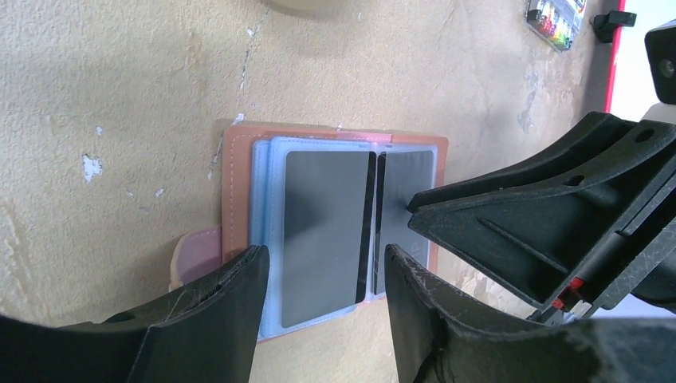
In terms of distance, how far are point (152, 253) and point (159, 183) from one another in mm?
27

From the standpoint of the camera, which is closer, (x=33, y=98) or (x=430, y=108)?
(x=33, y=98)

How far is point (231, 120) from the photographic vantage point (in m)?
0.14

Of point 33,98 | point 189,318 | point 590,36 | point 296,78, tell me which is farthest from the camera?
point 590,36

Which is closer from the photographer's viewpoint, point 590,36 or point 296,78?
point 296,78

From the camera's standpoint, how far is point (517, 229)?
175 millimetres

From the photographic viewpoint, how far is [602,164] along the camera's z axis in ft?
0.51

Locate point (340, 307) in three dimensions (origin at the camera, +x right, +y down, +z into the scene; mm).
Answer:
(-1, 64, 193)

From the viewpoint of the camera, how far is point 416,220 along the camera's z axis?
0.610 feet

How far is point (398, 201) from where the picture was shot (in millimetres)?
212

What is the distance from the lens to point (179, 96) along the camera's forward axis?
0.417 feet

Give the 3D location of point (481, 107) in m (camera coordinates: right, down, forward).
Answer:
(0.109, -0.069, 0.270)

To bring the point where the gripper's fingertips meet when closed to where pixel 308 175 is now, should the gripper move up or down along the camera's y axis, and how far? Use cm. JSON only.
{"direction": "up", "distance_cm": 3.4}

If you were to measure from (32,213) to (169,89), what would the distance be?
2.30 inches

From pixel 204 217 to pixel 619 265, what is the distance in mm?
191

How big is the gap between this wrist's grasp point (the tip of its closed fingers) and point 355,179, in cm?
5.1

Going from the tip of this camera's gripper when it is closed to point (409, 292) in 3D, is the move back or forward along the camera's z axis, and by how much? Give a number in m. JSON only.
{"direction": "back", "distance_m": 0.053}

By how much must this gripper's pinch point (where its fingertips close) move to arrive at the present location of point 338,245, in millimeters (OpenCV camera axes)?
(5, 2, 35)

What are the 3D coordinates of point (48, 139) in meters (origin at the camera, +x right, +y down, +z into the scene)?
(-0.091, -0.017, 0.105)

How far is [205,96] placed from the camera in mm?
133

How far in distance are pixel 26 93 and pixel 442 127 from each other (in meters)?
0.22

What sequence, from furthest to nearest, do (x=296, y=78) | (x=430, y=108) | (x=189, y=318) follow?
(x=430, y=108)
(x=296, y=78)
(x=189, y=318)

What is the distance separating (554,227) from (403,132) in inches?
3.86

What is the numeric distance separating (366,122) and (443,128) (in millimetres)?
77

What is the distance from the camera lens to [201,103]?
13.2 cm

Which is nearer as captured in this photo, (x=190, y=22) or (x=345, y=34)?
(x=190, y=22)

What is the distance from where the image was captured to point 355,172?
0.18 meters
